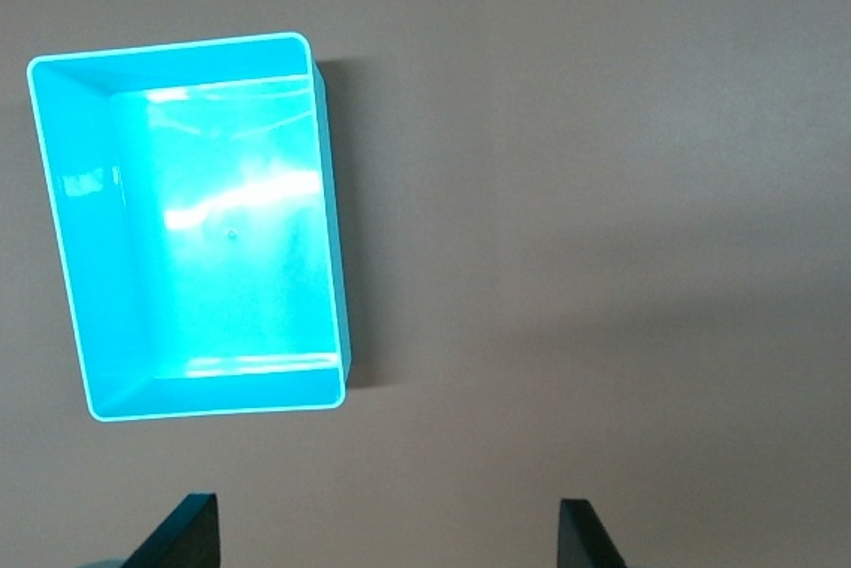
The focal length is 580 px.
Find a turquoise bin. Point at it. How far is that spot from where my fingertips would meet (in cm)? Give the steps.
Where the fingertips would meet: pixel (389, 531), depth ≈ 16.4 cm
Turquoise bin: pixel (187, 153), depth ≈ 58.3 cm
Forward = object depth - fingertip depth = 58.3 - 16.4 = 41.9 cm
Right of the fingertips ≈ -23.1 cm
Down from the fingertips ≈ -22.4 cm
Distance = √(forward² + right² + down²) = √(41.9² + (-23.1)² + (-22.4)²) = 52.8 cm
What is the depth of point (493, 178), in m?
0.580
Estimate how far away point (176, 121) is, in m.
0.578
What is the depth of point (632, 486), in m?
0.633
